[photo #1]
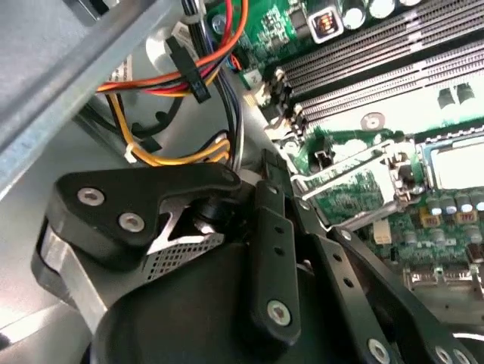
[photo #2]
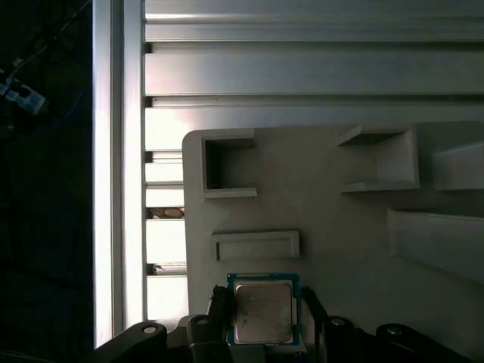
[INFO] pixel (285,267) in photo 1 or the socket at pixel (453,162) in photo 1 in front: pixel (285,267) in photo 1
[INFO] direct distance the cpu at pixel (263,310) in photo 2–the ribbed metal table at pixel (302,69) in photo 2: 17 centimeters
